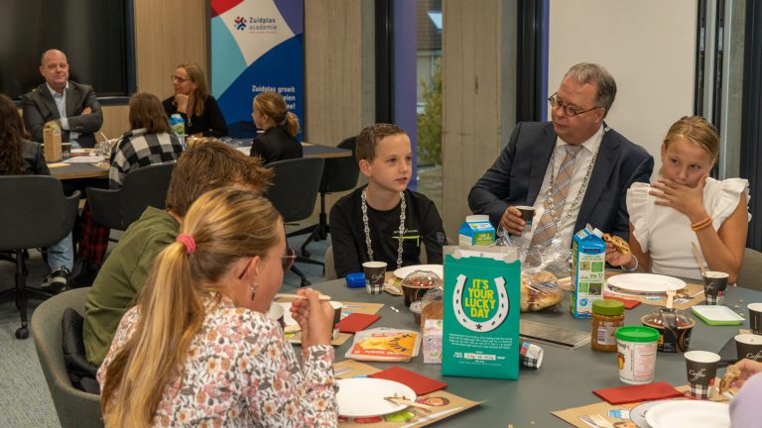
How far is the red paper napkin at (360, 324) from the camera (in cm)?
244.9
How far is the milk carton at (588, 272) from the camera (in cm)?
246.7
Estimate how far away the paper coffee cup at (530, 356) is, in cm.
208.6
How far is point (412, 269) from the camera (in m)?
2.945
